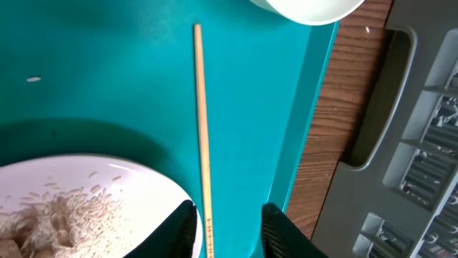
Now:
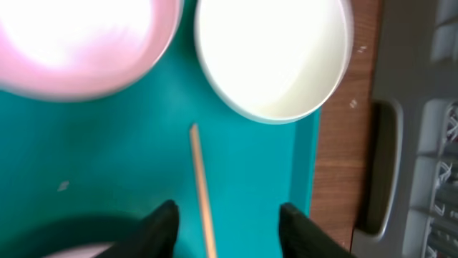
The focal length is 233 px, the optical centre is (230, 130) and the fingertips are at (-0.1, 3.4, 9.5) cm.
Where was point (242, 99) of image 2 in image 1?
out of view
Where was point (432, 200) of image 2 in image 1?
[424, 133]
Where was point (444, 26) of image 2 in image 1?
out of view
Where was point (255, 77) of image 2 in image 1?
out of view
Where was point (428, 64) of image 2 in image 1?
out of view
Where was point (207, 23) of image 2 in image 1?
out of view
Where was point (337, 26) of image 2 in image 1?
out of view
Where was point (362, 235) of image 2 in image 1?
[345, 167]
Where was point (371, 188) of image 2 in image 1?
[362, 124]
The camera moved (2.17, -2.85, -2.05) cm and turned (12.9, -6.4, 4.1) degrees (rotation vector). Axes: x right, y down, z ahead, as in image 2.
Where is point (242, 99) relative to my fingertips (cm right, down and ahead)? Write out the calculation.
In image 1: out of view, so can't triangulate
Depth by eye ≈ 15.2 cm
Right of the camera = (x - centre x) * depth / focal length = (242 - 230) * 15.2 / 233 = 0.8 cm
Down from the camera = (y - centre y) * depth / focal length = (99 - 130) * 15.2 / 233 = -2.0 cm
Offset = (right, down, depth) - fingertips = (0.8, -2.0, 15.2) - (-0.1, 3.4, 9.5) = (0.9, -5.4, 5.7) cm
Between the fingers? no
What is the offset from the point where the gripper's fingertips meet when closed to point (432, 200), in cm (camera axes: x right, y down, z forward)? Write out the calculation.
In image 1: (424, 133)
Lens distortion: small
Without the rotation = (424, 133) rotated by (-12.9, 6.4, -4.1) degrees = (480, 173)
Shift in x = 480 - 432 = 48 px
Pixels from centre = 480 - 230 = 250 px
Depth = (focal length * move right - pixels from centre * move ahead) / shift = (233 * 2.17 - 250 * (-2.05)) / 48 = (505.61 - (-512.5)) / 48 = 1018.11 / 48 = 21.2 cm
Right of the camera ≈ 18.6 cm
Down from the camera ≈ 6.5 cm
Offset = (right, down, depth) - fingertips = (18.6, 6.5, 21.2) - (-0.1, 3.4, 9.5) = (18.7, 3.1, 11.7) cm
Between the fingers? no
